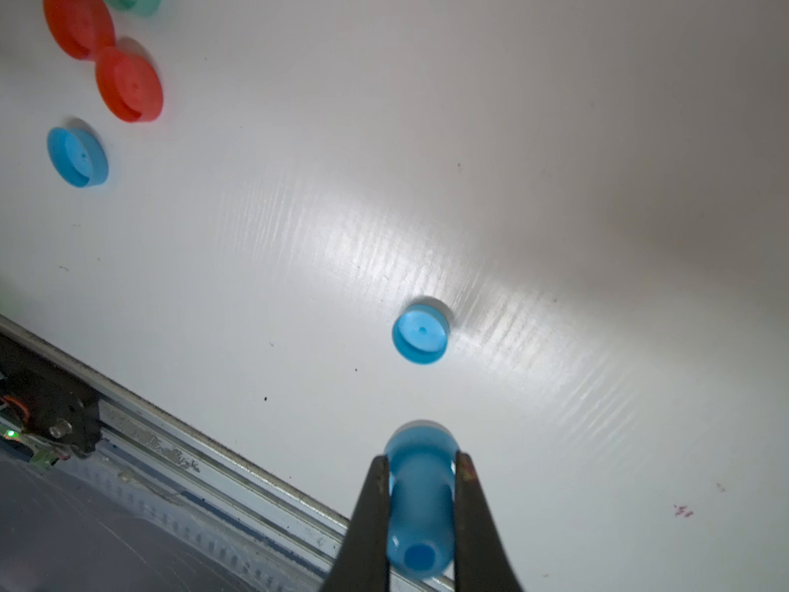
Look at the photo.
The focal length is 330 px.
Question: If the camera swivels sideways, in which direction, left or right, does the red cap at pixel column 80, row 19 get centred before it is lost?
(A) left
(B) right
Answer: (A)

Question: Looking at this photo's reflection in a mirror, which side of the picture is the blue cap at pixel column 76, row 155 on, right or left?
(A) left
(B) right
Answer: (B)

